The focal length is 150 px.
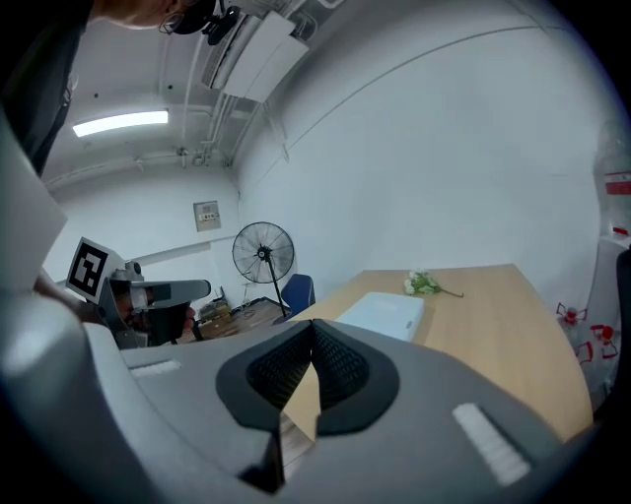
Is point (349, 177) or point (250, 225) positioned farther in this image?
point (250, 225)

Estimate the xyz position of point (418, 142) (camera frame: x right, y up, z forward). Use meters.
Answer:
(0.675, 0.684, 0.721)

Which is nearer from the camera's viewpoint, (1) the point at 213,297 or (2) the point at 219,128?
(2) the point at 219,128

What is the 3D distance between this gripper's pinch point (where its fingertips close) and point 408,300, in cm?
57.8

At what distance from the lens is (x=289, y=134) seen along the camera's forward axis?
1.526 meters

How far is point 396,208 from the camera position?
0.944 m

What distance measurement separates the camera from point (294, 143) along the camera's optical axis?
1.501 m

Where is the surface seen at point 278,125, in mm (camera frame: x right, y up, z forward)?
(-445, 1592, 1586)

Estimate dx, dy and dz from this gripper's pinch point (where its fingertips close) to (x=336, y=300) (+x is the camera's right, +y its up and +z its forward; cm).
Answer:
(13.7, -23.4, 68.7)

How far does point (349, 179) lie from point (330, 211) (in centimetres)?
33.5

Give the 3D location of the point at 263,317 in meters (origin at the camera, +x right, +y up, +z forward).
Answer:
(-0.888, -1.242, 2.489)

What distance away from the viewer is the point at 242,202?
9.514 ft

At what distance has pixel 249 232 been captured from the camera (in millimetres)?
1921

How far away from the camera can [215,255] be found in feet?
9.016

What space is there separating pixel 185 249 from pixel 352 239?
3.023 meters

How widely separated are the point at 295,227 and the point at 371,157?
113.2 cm

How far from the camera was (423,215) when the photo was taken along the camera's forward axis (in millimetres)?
825

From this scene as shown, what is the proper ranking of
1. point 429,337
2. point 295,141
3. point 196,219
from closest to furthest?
point 429,337 → point 295,141 → point 196,219

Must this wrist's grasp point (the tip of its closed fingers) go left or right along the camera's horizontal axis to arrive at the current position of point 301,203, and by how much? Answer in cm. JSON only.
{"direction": "left", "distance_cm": 12.6}

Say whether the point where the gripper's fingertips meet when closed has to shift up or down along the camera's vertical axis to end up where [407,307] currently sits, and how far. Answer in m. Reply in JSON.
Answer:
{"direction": "down", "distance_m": 0.161}

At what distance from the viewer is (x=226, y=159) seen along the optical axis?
2.719m

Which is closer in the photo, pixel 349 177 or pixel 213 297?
pixel 349 177

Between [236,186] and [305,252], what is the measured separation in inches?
97.61

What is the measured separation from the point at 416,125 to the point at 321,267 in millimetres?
1484

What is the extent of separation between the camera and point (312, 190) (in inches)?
58.06

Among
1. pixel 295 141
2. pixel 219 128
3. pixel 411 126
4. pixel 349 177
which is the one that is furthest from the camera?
pixel 219 128

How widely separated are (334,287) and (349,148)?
1.328m
